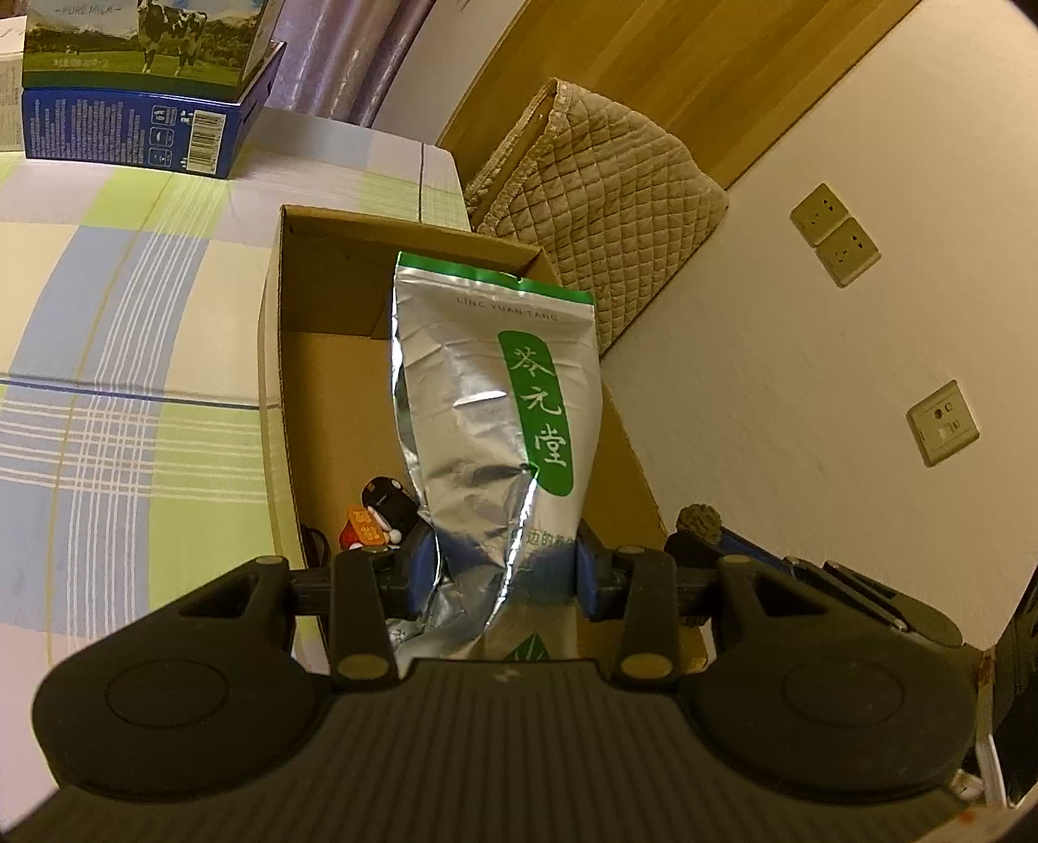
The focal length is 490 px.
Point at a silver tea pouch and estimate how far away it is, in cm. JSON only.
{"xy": [495, 355], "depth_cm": 15.0}
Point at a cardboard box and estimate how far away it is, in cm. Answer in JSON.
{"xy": [203, 133], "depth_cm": 35.2}
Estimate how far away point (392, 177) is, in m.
0.55
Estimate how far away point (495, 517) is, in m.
0.13
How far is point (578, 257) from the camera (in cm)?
79.6
